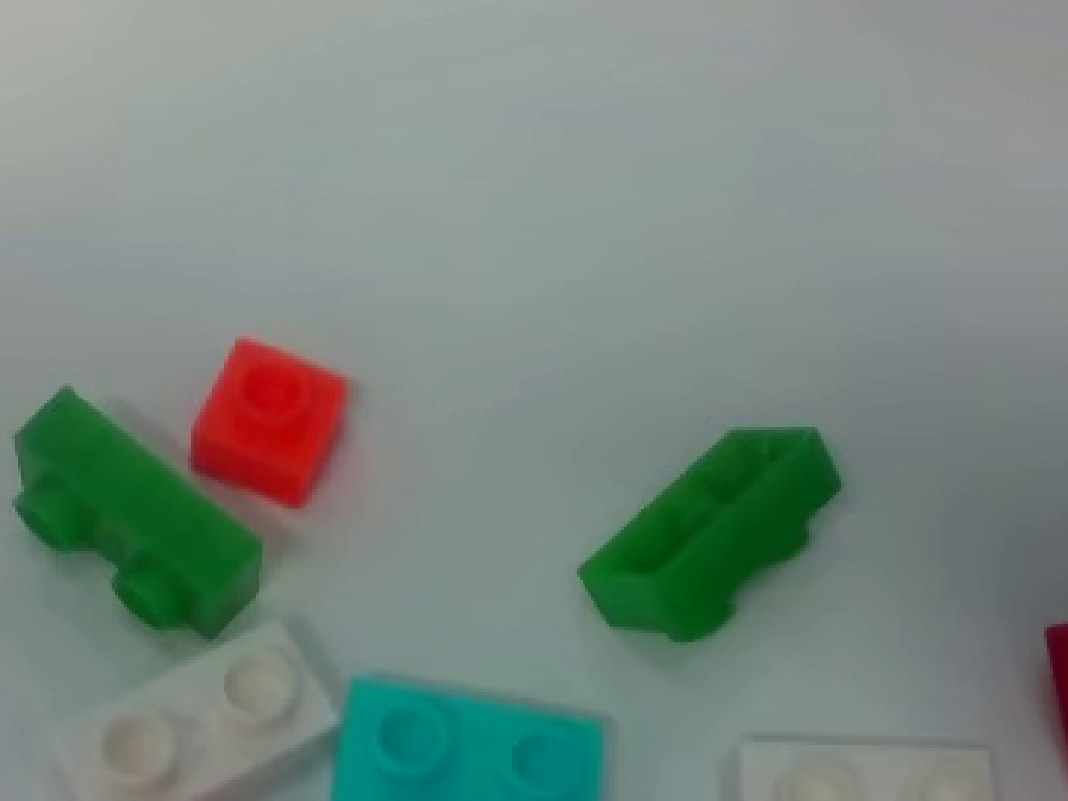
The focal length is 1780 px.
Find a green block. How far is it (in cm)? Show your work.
Pixel: (98, 490)
Opposite edges: (16, 433), (240, 610)
Apparent span = sqrt((240 - 16)**2 + (610 - 433)**2) = 285 px
True span ~ 3.5 cm
Depth = focal length * true span / apparent span = 1780 * 3.5 / 285 = 21.9 cm
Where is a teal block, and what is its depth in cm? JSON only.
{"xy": [466, 799], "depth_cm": 21.1}
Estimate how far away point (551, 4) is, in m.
0.266
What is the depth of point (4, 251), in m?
0.240
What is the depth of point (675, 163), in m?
0.258
